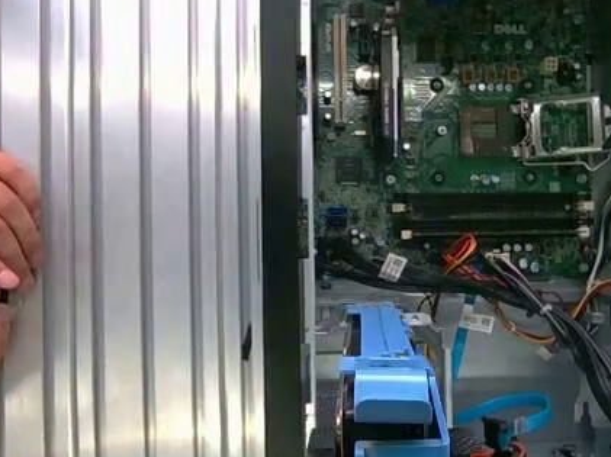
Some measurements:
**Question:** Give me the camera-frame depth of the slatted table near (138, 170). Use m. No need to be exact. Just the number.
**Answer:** 0.48

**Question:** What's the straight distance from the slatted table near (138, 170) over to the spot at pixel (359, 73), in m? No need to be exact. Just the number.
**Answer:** 0.19

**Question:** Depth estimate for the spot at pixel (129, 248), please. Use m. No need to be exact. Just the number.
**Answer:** 0.48

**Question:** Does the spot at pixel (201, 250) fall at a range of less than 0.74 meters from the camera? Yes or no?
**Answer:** yes

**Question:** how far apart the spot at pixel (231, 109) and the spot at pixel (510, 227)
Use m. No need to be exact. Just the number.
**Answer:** 0.24

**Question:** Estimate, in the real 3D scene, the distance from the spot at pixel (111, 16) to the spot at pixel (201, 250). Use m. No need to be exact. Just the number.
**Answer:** 0.21

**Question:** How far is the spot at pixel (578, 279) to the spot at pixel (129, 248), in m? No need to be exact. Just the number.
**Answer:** 0.37

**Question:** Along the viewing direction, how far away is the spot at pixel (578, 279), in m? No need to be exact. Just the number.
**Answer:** 0.45

